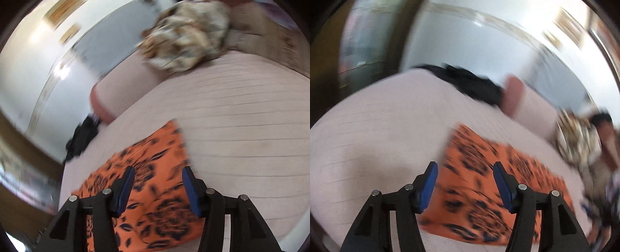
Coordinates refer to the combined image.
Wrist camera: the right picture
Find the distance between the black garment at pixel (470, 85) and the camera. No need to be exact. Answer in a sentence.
The black garment at pixel (470, 85) has a depth from the camera of 0.54 meters.
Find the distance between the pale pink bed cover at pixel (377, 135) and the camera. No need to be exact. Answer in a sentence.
The pale pink bed cover at pixel (377, 135) has a depth from the camera of 0.19 meters.
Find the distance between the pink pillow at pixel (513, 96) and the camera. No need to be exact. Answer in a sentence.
The pink pillow at pixel (513, 96) has a depth from the camera of 0.63 meters.
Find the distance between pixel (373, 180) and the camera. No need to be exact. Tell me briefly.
Pixel (373, 180) has a depth from the camera of 0.13 meters.
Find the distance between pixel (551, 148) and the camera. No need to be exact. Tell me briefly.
Pixel (551, 148) has a depth from the camera of 0.58 meters.
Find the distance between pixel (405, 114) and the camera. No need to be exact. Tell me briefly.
Pixel (405, 114) has a depth from the camera of 0.28 meters.
